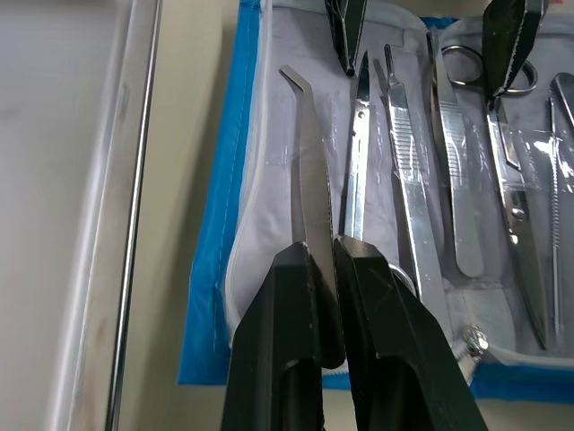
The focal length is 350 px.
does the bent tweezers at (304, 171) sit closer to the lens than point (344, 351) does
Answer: Nope.
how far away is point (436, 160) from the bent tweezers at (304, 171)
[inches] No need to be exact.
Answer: 2 in.
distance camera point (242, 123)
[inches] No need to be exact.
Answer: 5 in.
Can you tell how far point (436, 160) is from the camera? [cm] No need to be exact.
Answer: 14 cm.
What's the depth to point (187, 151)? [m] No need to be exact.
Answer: 0.15 m.
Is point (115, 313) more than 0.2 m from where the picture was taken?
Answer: Nope.
